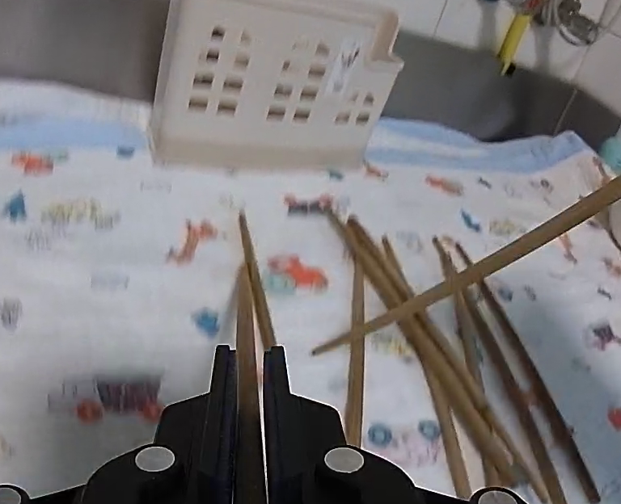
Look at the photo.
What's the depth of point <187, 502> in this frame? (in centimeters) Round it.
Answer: 7
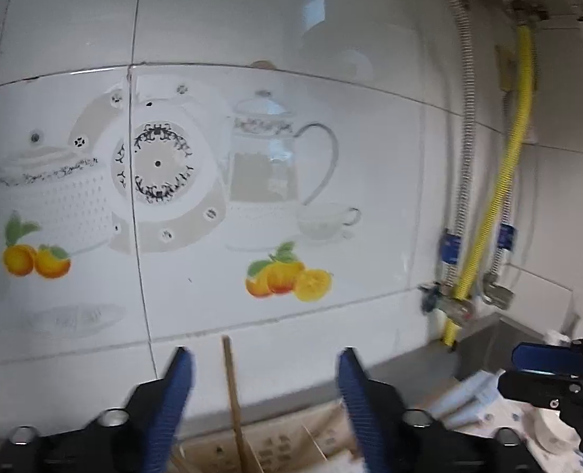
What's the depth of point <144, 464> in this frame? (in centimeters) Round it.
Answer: 6
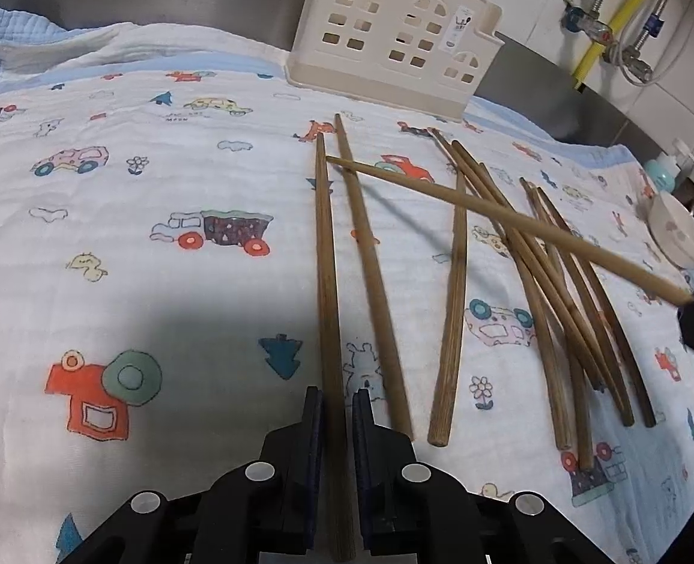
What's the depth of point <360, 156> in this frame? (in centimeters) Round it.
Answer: 24
